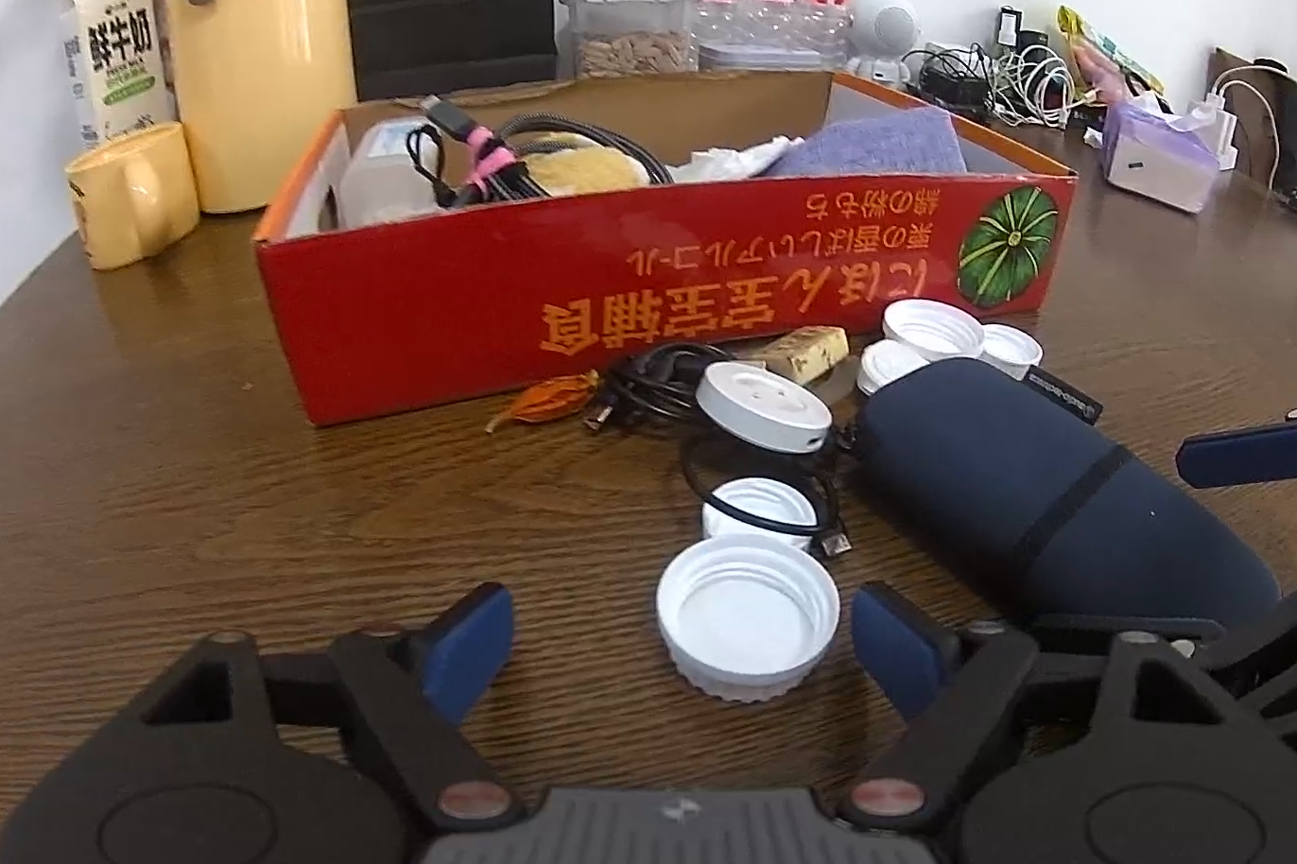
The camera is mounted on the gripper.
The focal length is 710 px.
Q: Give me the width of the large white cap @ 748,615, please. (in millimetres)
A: Roughly 42 mm.
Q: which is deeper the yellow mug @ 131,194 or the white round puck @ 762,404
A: The yellow mug.
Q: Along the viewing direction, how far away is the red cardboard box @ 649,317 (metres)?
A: Roughly 0.243 m.
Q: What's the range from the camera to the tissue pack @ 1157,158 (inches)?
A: Roughly 19.4 in.
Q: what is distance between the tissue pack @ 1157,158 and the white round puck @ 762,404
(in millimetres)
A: Roughly 541 mm.
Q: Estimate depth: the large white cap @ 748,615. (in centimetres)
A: Roughly 15.9 cm.
